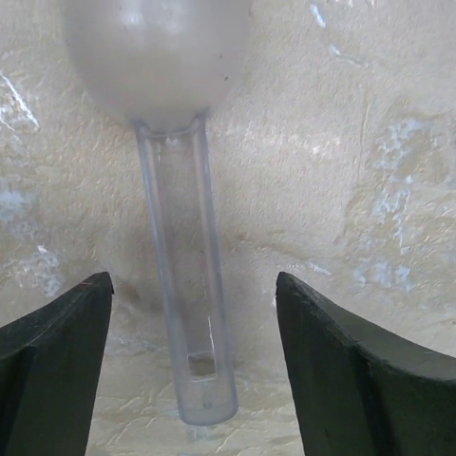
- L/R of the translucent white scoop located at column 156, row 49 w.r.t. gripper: left
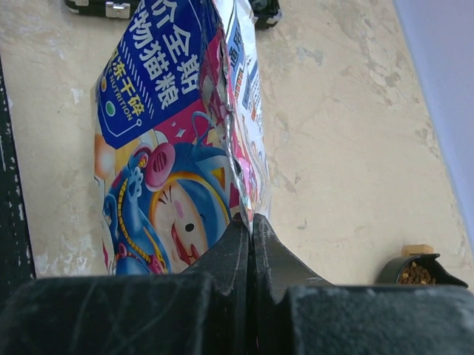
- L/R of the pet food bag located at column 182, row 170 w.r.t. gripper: left
